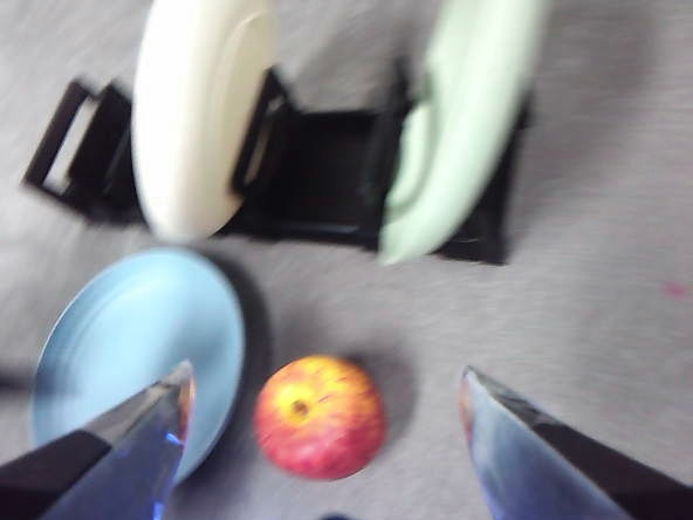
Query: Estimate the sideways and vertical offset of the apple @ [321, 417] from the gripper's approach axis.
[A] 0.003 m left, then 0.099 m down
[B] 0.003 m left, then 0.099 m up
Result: A
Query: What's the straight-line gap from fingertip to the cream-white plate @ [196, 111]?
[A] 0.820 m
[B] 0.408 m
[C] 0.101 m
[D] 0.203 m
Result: D
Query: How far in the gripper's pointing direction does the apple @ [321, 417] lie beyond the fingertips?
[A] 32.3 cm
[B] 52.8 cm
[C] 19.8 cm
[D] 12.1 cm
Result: D
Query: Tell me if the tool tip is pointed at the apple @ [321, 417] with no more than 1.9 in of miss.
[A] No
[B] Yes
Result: A
